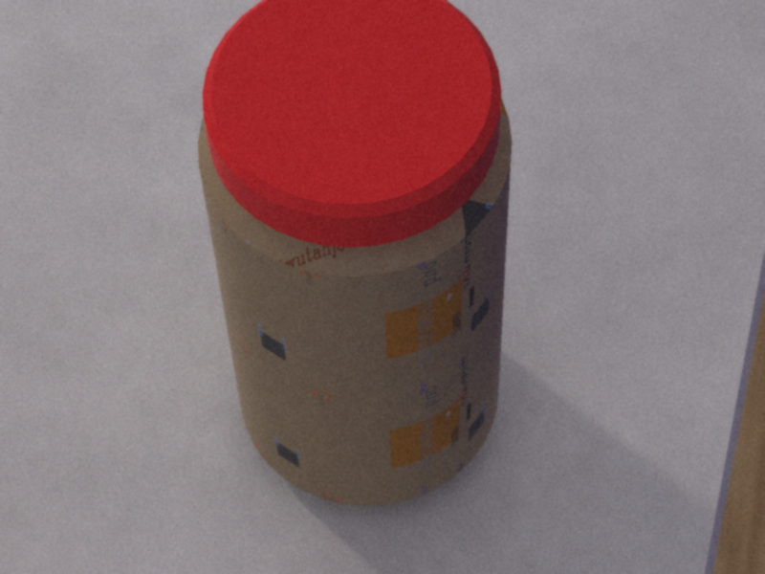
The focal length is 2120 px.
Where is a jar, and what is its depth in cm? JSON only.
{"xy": [360, 238], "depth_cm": 42.5}
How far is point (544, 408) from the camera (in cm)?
54.7
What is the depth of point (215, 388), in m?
0.552
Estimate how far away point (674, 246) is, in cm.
57.1
